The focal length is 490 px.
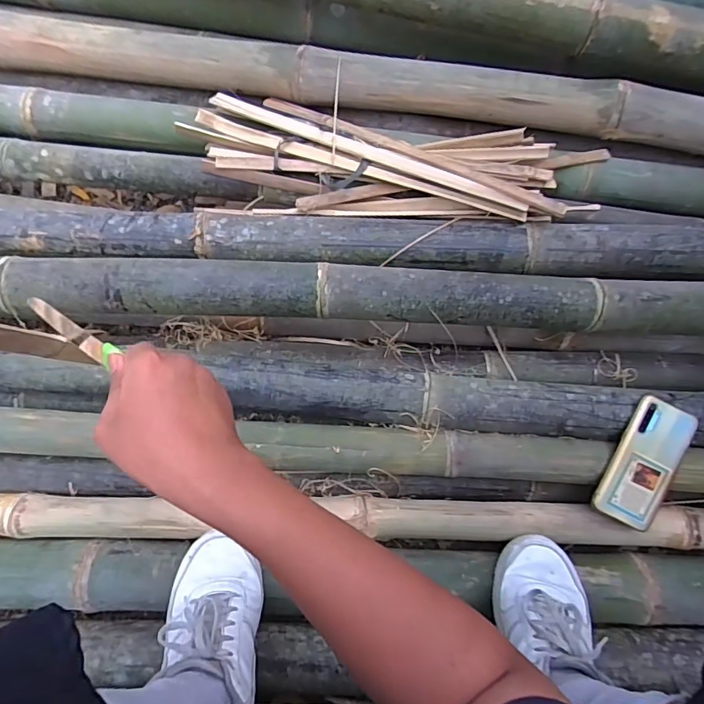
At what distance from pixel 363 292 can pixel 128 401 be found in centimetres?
35.4

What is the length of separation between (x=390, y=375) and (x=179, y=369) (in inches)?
13.99

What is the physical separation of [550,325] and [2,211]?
795 mm

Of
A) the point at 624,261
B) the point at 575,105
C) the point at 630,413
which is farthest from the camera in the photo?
the point at 575,105

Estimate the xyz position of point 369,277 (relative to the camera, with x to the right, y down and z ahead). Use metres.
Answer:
(0.022, -0.094, 0.614)

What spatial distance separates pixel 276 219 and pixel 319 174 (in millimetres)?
98

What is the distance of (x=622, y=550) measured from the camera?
687 mm

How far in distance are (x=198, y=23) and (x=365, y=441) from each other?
0.809m

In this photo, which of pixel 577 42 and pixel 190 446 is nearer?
pixel 190 446

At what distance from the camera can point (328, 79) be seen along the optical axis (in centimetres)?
77.0

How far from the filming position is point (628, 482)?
0.610 meters

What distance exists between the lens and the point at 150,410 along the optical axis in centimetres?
31.0

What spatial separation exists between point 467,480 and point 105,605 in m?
0.485

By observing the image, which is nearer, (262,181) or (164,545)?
(164,545)

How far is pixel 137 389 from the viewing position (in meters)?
0.317

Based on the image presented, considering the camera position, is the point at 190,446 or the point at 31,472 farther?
the point at 31,472

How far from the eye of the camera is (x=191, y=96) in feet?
2.867

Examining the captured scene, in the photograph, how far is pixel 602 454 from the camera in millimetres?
627

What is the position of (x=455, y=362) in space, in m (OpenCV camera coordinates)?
(0.148, 0.015, 0.695)

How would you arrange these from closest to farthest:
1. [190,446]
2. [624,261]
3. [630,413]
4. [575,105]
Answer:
[190,446]
[630,413]
[624,261]
[575,105]

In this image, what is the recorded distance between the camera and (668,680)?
592 millimetres

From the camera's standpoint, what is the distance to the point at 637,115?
29.79 inches

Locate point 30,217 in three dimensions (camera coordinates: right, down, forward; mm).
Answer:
(-463, -193, 700)
